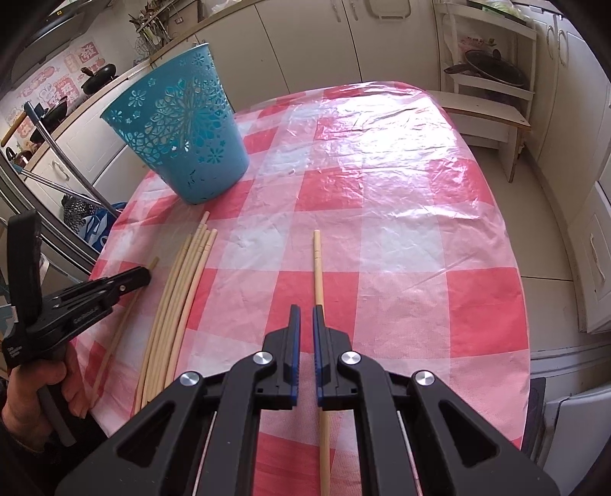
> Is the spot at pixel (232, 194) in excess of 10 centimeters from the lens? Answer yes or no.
Yes.
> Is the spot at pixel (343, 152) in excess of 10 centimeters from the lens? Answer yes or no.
Yes.
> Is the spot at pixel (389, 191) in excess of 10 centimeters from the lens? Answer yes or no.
Yes.
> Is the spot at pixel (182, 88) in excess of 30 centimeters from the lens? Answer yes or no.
No.
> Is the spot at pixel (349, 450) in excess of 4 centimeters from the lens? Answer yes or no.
Yes.
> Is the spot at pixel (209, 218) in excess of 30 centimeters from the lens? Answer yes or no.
No.
